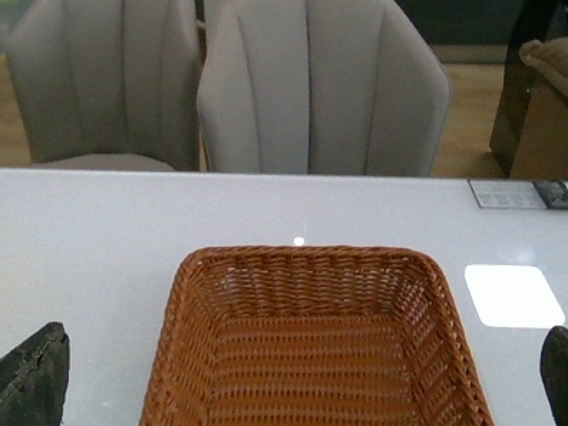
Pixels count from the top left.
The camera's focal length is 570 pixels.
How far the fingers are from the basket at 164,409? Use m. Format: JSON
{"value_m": 0.34}
